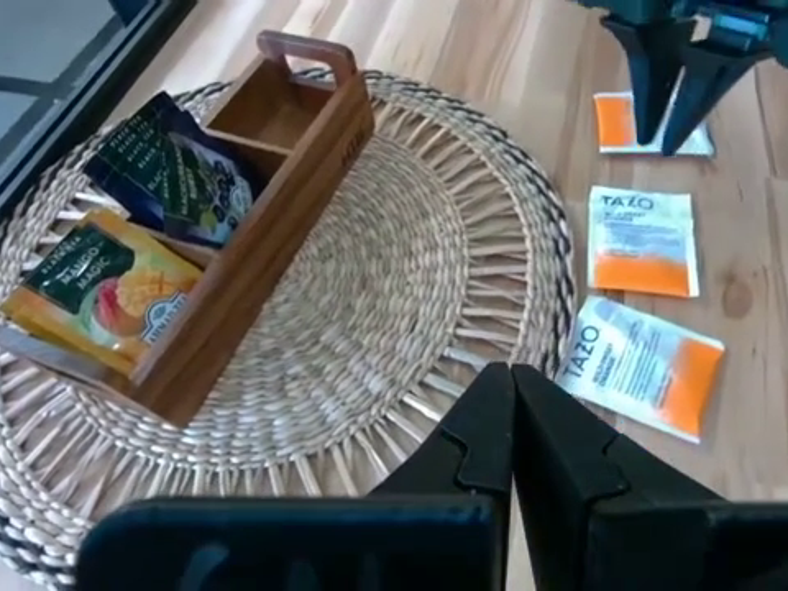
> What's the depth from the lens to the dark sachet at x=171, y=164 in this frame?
I'd estimate 10.9 in.
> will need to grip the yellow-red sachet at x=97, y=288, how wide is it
About 2.5 in.
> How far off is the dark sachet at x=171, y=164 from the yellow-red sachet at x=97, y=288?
Around 2.8 in, point to point.
